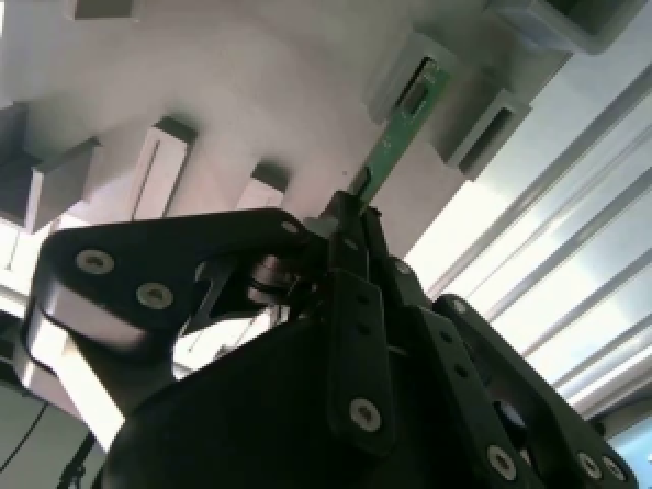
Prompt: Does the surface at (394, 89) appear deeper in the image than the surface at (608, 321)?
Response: no

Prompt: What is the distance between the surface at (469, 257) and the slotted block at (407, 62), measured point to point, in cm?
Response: About 11.6 cm.

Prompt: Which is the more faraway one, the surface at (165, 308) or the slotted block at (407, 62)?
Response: The slotted block at (407, 62) is more distant.

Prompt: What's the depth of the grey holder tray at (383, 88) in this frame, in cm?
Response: 16.2 cm from the camera.

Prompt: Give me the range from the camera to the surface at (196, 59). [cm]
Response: I'd say 16.7 cm.

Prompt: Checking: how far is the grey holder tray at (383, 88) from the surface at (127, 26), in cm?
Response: ~10.7 cm

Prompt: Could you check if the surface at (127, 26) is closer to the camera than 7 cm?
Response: no

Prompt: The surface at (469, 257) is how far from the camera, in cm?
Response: The camera is 22.1 cm from the surface at (469, 257).

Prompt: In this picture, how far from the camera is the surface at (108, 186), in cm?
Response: 19.9 cm, roughly.

